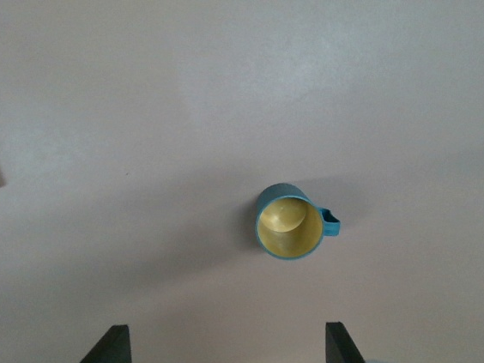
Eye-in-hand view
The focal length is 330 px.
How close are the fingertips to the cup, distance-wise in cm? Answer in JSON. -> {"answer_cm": 33.7}
